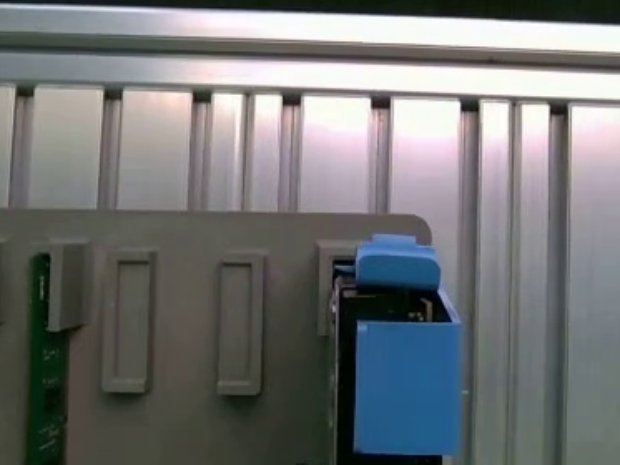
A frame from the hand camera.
1. At what distance from the camera does the green memory stick located at (x=49, y=417) appear?
10.6 in.
2. Tell me how far into the scene the spot at (x=102, y=254) sits, measured from the camera.
10.9 in.
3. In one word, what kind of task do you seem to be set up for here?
Assembly
4. How far into the scene is the spot located at (x=401, y=367), counting from the camera?
5.0 in.
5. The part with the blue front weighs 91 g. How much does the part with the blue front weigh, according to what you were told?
91 g
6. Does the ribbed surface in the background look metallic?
Yes, the ribbed surface looks like shiny metal.
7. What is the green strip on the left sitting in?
A slot in the grey panel
